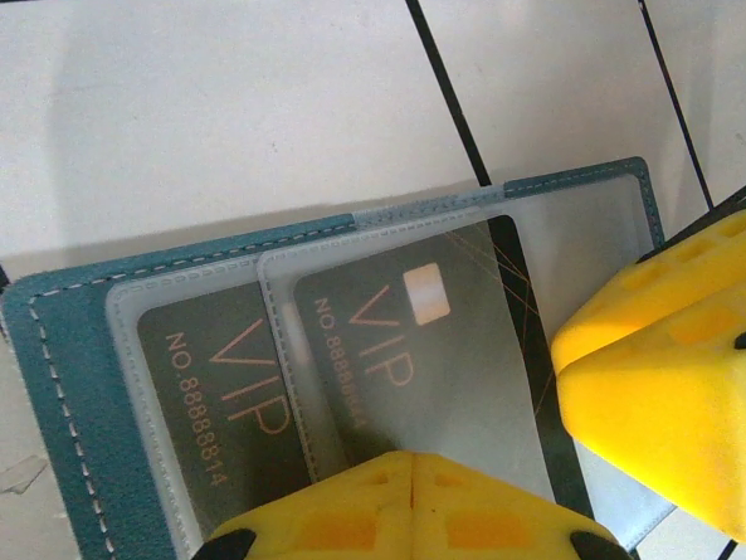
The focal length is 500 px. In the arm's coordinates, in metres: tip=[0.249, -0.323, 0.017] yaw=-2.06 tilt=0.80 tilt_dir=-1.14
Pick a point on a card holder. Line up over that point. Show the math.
Card holder: pixel (93, 376)
Spot straight below the gripper: (387, 472)
Error right in the picture: about -0.052 m
Error up in the picture: about 0.019 m
Picture right, in the arm's axes = (cos(yaw), sin(yaw)) = (cos(-2.06), sin(-2.06)) = (-0.470, -0.883)
Picture up, in the arm's axes = (-sin(yaw), cos(yaw)) = (0.883, -0.470)
Move = error right * picture right + error up * picture up = -0.052 * (-0.470, -0.883) + 0.019 * (0.883, -0.470) = (0.041, 0.037) m
Goal = tip + move = (0.249, -0.323) + (0.041, 0.037) = (0.290, -0.286) m
Length of the move = sqrt(0.041^2 + 0.037^2) = 0.055 m
Lined up before the move (within 0.02 m)? 0.055 >= 0.02, so no
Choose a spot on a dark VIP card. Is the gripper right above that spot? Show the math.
Dark VIP card: pixel (208, 345)
Spot straight below the gripper: (387, 472)
Error right in the picture: about -0.036 m
Error up in the picture: about 0.024 m
Picture right, in the arm's axes = (cos(yaw), sin(yaw)) = (cos(-2.06), sin(-2.06)) = (-0.470, -0.883)
Picture up, in the arm's axes = (-sin(yaw), cos(yaw)) = (0.883, -0.470)
Move = error right * picture right + error up * picture up = -0.036 * (-0.470, -0.883) + 0.024 * (0.883, -0.470) = (0.038, 0.021) m
Goal = tip + move = (0.249, -0.323) + (0.038, 0.021) = (0.287, -0.302) m
Length of the move = sqrt(0.038^2 + 0.021^2) = 0.043 m
Lined up (within 0.02 m)? 0.043 >= 0.02, so no
